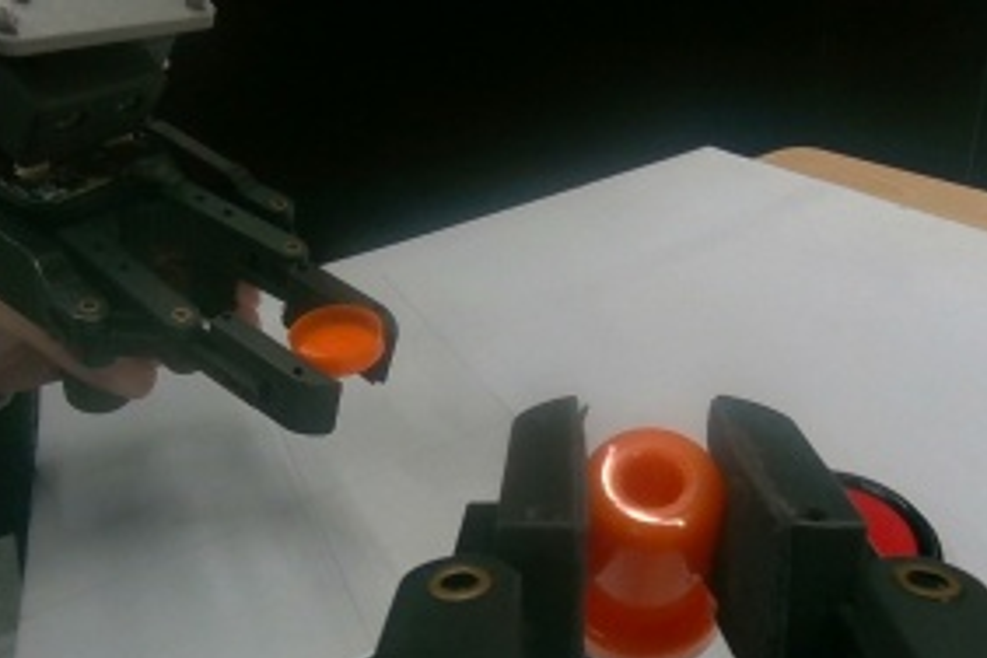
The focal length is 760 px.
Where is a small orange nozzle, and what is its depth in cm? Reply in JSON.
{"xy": [337, 337], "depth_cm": 22.1}
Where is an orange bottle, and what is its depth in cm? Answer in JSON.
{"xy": [656, 481], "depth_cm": 9.2}
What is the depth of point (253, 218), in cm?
24.2
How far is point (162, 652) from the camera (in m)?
0.25
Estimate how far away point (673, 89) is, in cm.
86.8
